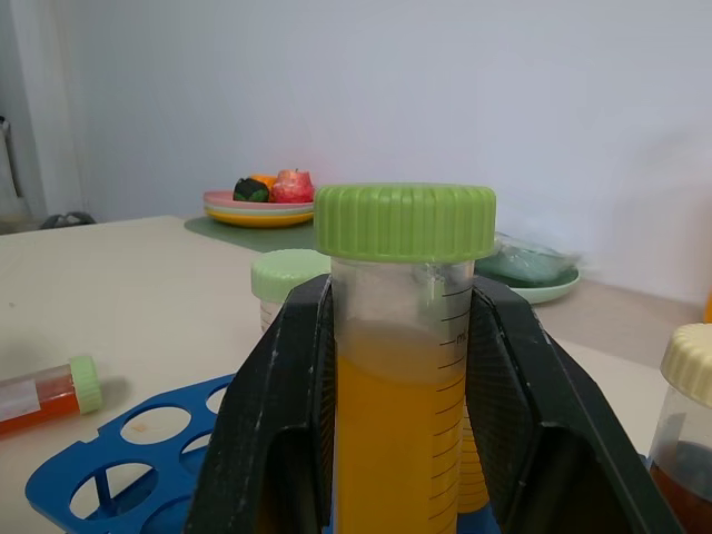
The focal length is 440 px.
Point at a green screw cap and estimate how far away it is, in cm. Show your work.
Position in the image: (85, 378)
Edge pixels: (79, 356), (93, 411)
Span in the image = √((93 - 79)² + (411 - 356)²) = 57 px
Real span ≈ 3.3 cm
Distance = focal length · real span / span in the image = 440 · 3.3 / 57 = 25.5 cm
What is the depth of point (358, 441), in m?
0.09
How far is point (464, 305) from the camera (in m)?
0.08
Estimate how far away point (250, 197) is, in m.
0.72
